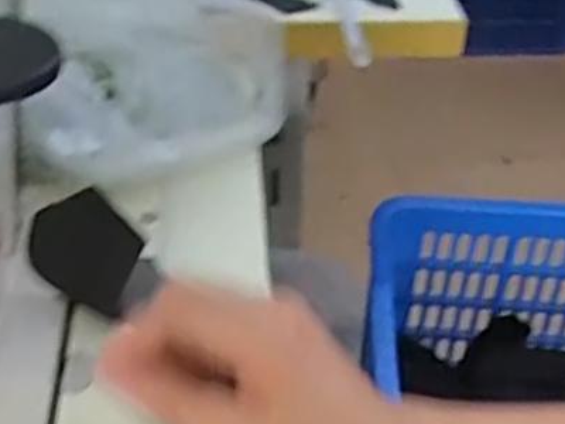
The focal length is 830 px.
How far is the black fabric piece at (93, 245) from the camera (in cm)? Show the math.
Edges: (38, 211), (127, 283)
True size ≈ 6.4 cm
Size in pixels = √((127 − 38)² + (283 − 211)²) = 114 px
Depth = focal length × true size ÷ size in pixels = 830 × 6.4 ÷ 114 = 46.6 cm
